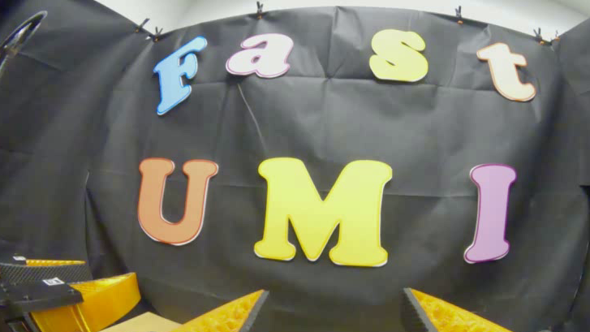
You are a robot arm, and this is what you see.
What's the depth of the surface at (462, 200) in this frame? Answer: It's about 53.8 centimeters away.
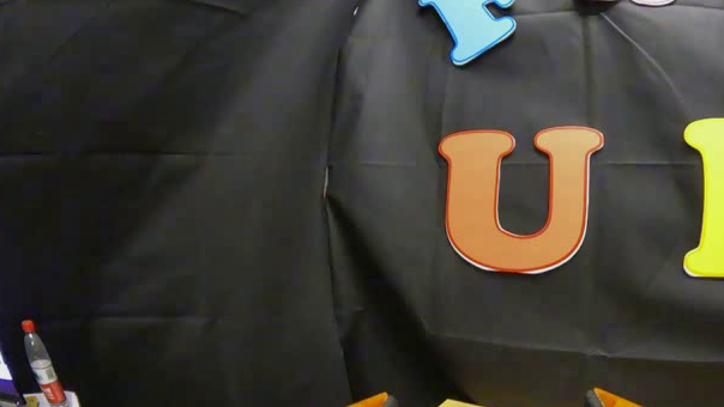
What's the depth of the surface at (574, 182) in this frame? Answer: It's about 56.3 centimeters away.
